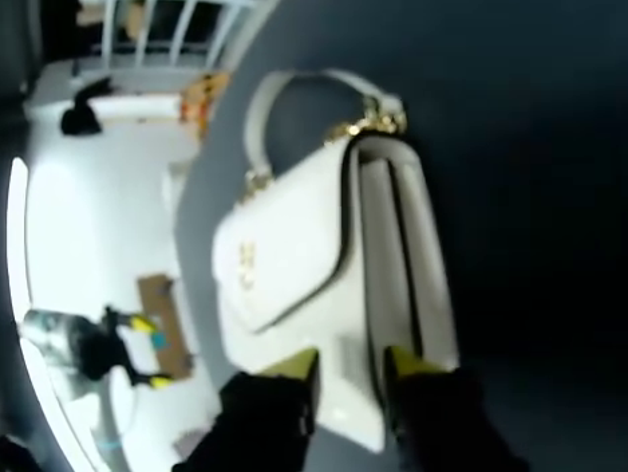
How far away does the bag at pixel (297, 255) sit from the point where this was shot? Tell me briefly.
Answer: The distance from the camera to the bag at pixel (297, 255) is 135 mm.
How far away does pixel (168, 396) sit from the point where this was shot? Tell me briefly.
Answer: The distance from the camera to pixel (168, 396) is 2249 mm.
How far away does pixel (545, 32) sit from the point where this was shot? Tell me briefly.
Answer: The distance from the camera to pixel (545, 32) is 64 mm.
